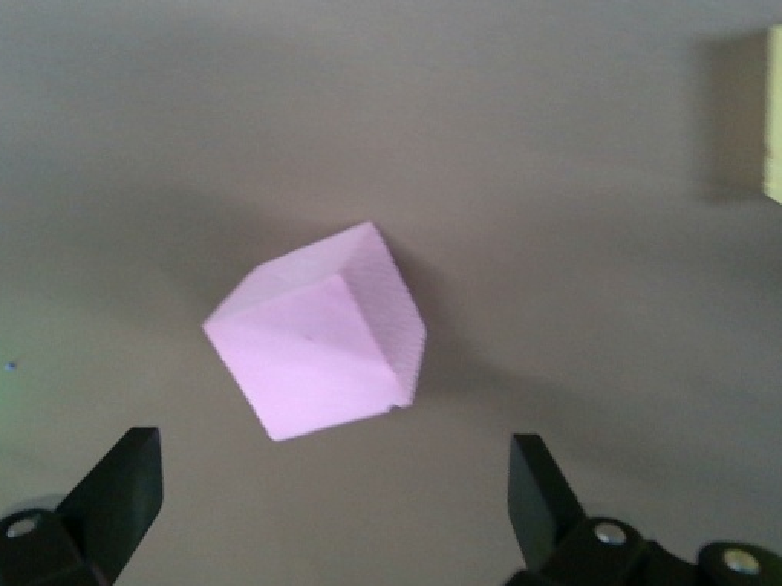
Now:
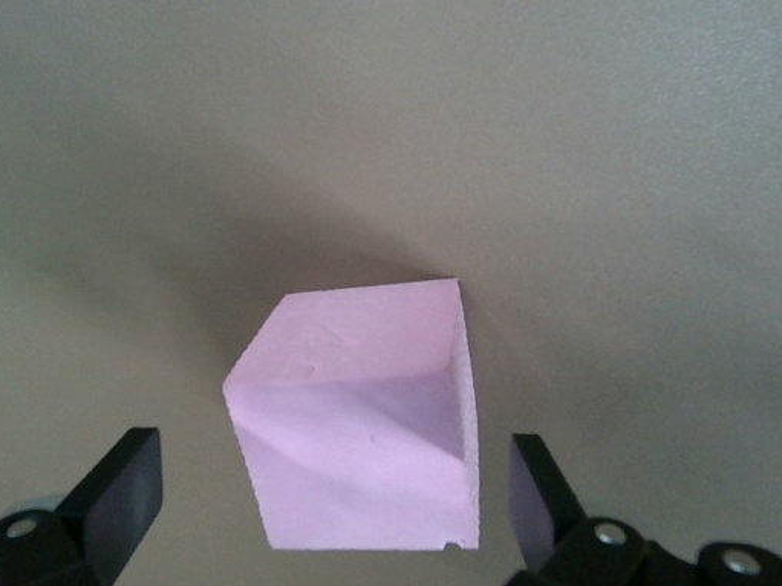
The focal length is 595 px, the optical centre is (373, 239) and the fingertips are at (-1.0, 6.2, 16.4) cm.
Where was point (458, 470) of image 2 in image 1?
[376, 347]
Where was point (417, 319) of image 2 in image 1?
[337, 251]
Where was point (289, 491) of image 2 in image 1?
[271, 392]
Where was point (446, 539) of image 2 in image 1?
[387, 403]
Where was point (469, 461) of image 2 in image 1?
[389, 342]
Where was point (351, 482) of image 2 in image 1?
[310, 375]
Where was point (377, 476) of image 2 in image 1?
[324, 365]
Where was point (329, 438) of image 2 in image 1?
[284, 345]
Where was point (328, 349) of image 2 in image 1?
[273, 287]
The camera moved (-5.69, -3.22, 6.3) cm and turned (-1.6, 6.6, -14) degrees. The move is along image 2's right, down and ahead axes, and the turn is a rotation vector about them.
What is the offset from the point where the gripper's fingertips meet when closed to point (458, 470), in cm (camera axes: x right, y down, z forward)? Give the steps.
Match in image 1: (376, 347)
Lens distortion: small
Without the rotation = (376, 347) rotated by (1.6, -6.6, 14) degrees = (284, 320)
Shift in x = 284 − 458 = -174 px
Pixels from centre = 284 − 373 = -89 px
Depth = (focal length × move right − pixels from centre × move ahead) ÷ shift = (595 × (-5.69) − (-89) × 6.3) ÷ (-174) = (-3385.55 − (-560.7)) ÷ (-174) = -2824.85 ÷ (-174) = 16.2 cm
Right of the camera = (x − centre x) × depth ÷ focal length = (458 − 373) × 16.2 ÷ 595 = 2.3 cm
Down from the camera = (y − centre y) × depth ÷ focal length = (470 − 239) × 16.2 ÷ 595 = 6.3 cm
From the fingertips = (right, down, depth) − fingertips = (2.3, 6.3, 16.2) − (-1.0, 6.2, 16.4) = (3.3, 0.1, -0.2) cm
Between the fingers? maybe
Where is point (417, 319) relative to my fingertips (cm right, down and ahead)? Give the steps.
Match in image 1: (337, 251)
Lens distortion: small
Without the rotation = (337, 251) rotated by (1.6, -6.6, 14) degrees = (268, 217)
Shift in x = 268 − 417 = -149 px
Pixels from centre = 268 − 373 = -105 px
Depth = (focal length × move right − pixels from centre × move ahead) ÷ shift = (595 × (-5.69) − (-105) × 6.3) ÷ (-149) = (-3385.55 − (-661.5)) ÷ (-149) = -2724.05 ÷ (-149) = 18.3 cm
Right of the camera = (x − centre x) × depth ÷ focal length = (417 − 373) × 18.3 ÷ 595 = 1.4 cm
Down from the camera = (y − centre y) × depth ÷ focal length = (319 − 239) × 18.3 ÷ 595 = 2.5 cm
From the fingertips = (right, down, depth) − fingertips = (1.4, 2.5, 18.3) − (-1.0, 6.2, 16.4) = (2.4, -3.7, 1.9) cm
Between the fingers? no
